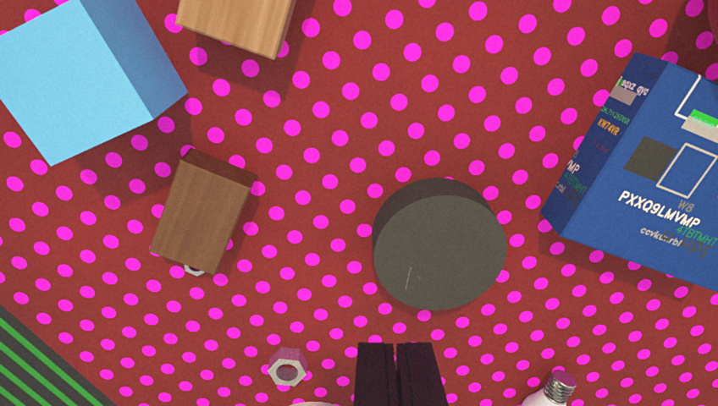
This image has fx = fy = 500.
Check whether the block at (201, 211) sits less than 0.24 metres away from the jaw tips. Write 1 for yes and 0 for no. 1
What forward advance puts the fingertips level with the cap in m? 0.065
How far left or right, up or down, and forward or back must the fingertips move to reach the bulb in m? right: 0.084; down: 0.081; forward: 0.072
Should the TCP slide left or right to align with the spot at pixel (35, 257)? left
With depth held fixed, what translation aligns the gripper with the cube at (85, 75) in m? left: 0.091; up: 0.075
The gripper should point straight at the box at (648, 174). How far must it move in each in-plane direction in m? right: 0.096; up: 0.035
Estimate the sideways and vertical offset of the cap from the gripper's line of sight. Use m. right: 0.021; up: 0.004
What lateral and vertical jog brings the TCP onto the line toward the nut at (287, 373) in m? left: 0.045; down: 0.076
